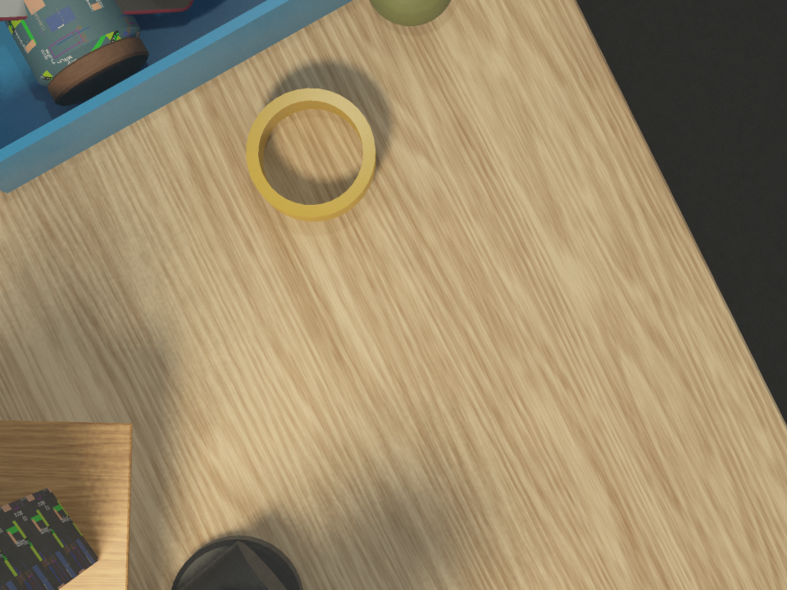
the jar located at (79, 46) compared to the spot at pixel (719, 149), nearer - The jar located at (79, 46)
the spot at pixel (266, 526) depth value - 134 cm
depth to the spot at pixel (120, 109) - 128 cm
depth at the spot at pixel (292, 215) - 132 cm
